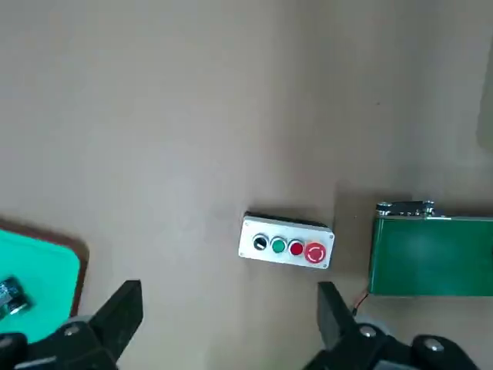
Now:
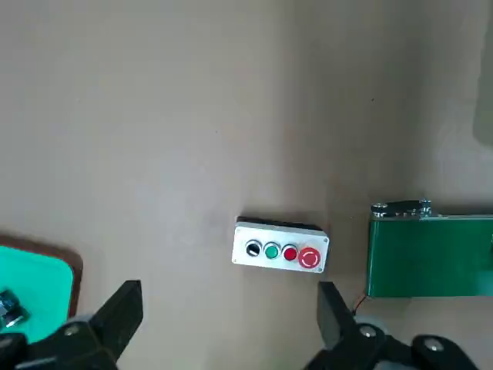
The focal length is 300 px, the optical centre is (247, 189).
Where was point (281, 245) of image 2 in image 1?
[288, 240]
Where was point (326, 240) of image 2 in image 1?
[332, 236]
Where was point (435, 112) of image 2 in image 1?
[441, 115]
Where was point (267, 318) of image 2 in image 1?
[270, 314]
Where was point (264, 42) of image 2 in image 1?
[277, 41]
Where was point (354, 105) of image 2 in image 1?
[362, 106]
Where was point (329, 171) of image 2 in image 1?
[336, 169]
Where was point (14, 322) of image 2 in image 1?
[18, 310]
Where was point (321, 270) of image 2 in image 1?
[326, 266]
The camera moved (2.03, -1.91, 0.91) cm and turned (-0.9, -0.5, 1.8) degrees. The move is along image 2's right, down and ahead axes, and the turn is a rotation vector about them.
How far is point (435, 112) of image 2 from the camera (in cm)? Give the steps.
Same point in image 1: (441, 115)
Lens distortion: small
Without the rotation = (441, 115) rotated by (0.9, 0.5, -1.8) degrees = (443, 103)
Parallax in y = 103 − 112 = -9 px, too small to triangulate
Estimated depth ≈ 56.3 cm
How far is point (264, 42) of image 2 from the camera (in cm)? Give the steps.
Same point in image 1: (277, 41)
Lens distortion: small
Without the rotation = (277, 41) rotated by (0.9, 0.5, -1.8) degrees = (275, 34)
Parallax in x = 275 − 264 = 11 px
Pixels from centre = 275 − 247 = 28 px
Depth = (focal length × move right − pixels from centre × move ahead) / parallax = (300 × 2.03 − 28 × 0.91) / 11 = (609 − 25.48) / 11 = 583.52 / 11 = 53.0 cm
